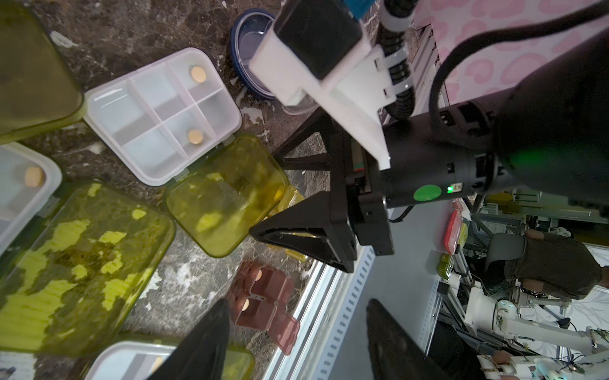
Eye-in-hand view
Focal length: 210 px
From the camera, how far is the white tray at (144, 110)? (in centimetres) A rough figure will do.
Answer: Roughly 15 centimetres from the viewpoint.
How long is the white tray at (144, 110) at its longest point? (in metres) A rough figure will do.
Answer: Estimated 0.09 metres.
